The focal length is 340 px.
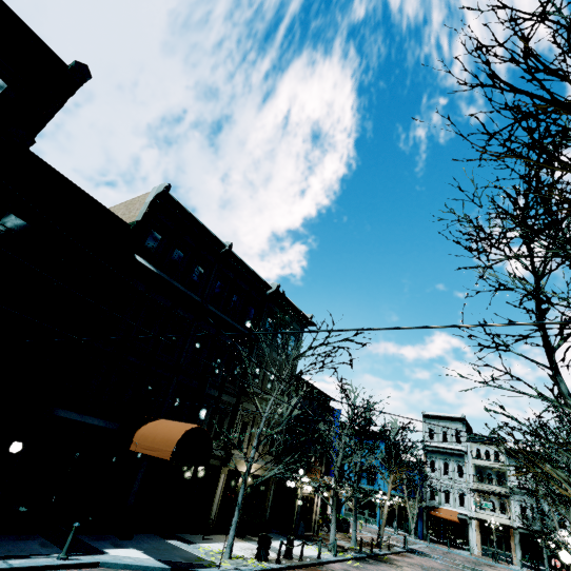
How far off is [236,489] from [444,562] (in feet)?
68.1

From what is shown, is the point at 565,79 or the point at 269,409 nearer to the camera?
the point at 565,79

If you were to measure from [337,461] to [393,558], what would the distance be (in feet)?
28.2

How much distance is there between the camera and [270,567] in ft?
47.0

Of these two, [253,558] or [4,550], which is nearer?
[4,550]

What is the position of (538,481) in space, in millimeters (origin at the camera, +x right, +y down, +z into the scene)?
(15155, 11717, 20633)

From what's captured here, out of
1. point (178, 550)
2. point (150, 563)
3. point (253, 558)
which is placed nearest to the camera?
point (150, 563)

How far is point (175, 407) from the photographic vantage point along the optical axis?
16.9 m

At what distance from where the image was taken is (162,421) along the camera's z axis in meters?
13.7

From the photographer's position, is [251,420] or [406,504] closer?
[251,420]

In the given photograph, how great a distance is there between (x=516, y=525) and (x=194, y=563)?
40.7 meters

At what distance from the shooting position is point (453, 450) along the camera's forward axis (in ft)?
144

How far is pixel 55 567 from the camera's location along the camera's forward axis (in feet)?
31.9

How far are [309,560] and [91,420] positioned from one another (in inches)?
491

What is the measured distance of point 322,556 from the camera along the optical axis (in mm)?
18741

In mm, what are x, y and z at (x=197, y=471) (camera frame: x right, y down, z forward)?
(-4497, 9462, 17691)

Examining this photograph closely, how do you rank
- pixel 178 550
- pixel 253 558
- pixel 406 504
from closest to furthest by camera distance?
1. pixel 178 550
2. pixel 253 558
3. pixel 406 504

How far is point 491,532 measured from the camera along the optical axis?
38.5 m

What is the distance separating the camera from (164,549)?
13484 mm

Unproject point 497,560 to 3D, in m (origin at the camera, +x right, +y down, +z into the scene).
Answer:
(20.73, 26.84, 34.06)

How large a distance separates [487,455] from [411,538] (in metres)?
13.5

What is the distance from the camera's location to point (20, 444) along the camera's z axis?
35.4 feet

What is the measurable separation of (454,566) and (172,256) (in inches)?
1243
